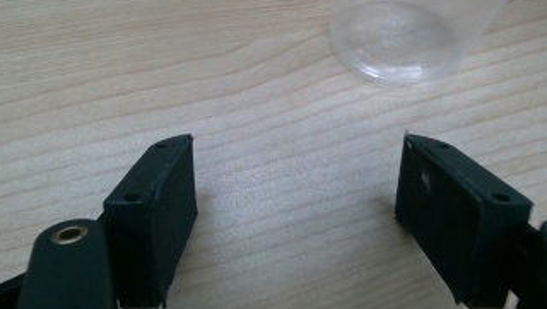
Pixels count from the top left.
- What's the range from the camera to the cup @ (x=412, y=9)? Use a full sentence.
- Along the camera's viewing axis, the cup @ (x=412, y=9) is 0.104 meters out.
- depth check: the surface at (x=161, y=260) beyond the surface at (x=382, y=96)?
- No
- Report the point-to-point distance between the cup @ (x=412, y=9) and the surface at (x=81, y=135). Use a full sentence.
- The cup @ (x=412, y=9) and the surface at (x=81, y=135) sit about 0.108 meters from each other.
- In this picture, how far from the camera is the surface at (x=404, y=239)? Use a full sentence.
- The depth of the surface at (x=404, y=239) is 0.105 meters.
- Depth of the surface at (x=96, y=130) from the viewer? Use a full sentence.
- The range from the camera to the surface at (x=96, y=130) is 0.119 meters.
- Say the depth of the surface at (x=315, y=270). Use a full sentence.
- The surface at (x=315, y=270) appears at a camera distance of 0.101 meters.
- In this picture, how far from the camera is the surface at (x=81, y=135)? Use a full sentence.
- The surface at (x=81, y=135) sits 0.118 meters from the camera.
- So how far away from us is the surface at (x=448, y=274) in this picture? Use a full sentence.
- The distance between the lens and the surface at (x=448, y=274) is 0.075 meters.
